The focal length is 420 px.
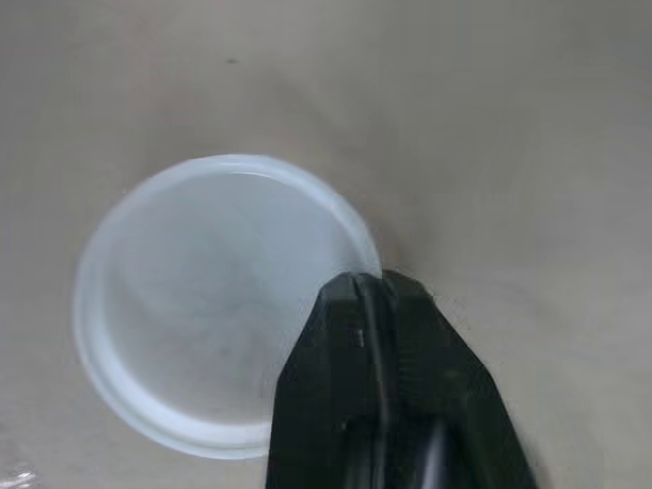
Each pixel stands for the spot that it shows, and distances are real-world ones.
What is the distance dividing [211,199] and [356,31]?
53 mm

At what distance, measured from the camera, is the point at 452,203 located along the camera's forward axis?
0.099 metres

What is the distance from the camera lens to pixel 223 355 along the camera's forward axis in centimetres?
10.1

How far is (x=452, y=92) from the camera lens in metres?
0.097

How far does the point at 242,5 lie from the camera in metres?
0.102

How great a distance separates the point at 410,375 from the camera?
2.50 inches

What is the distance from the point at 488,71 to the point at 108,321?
10.3 centimetres

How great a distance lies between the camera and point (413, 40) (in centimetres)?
9.7

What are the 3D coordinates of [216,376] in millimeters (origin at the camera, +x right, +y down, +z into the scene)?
(-26, 31, 99)

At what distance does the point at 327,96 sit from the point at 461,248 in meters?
0.049

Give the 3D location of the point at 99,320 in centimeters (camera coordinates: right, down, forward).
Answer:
(-5.0, 1.7, 9.1)

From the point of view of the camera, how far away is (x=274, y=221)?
90 millimetres

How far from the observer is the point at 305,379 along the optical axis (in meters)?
0.063

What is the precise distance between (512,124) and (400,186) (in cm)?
2.9

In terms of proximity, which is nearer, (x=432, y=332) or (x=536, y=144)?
(x=432, y=332)

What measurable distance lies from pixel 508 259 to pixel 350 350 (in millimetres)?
53

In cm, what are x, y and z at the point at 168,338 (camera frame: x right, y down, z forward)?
(-3.7, 2.2, 9.8)

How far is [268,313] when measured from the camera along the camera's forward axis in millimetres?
100

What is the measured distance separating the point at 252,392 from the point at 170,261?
0.036 metres

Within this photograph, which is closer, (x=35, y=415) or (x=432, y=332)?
(x=432, y=332)
